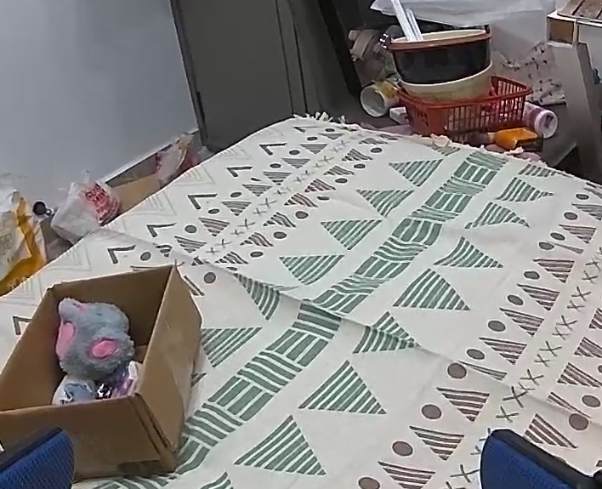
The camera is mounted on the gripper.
what is distance of pixel (x=99, y=175) to the camera
(in millimeters) Use a full sentence.
=> Pixel (x=99, y=175) appears at a camera distance of 1842 millimetres.
Is pixel (x=566, y=276) nearer to the camera than pixel (x=73, y=188), or the other way round? Use a full sentence.
=> Comparing pixel (x=73, y=188) with pixel (x=566, y=276), the nearer to the camera is pixel (x=566, y=276).
How far does the camera sit from pixel (x=31, y=70)? (in millimeters) Use a full sentence.
=> The range from the camera to pixel (x=31, y=70) is 1582 millimetres.
How far off is pixel (x=99, y=175) from pixel (x=31, y=70)? (in millimeters) Use a full sentence.
=> The straight-line distance between pixel (x=31, y=70) and pixel (x=99, y=175) is 398 millimetres.
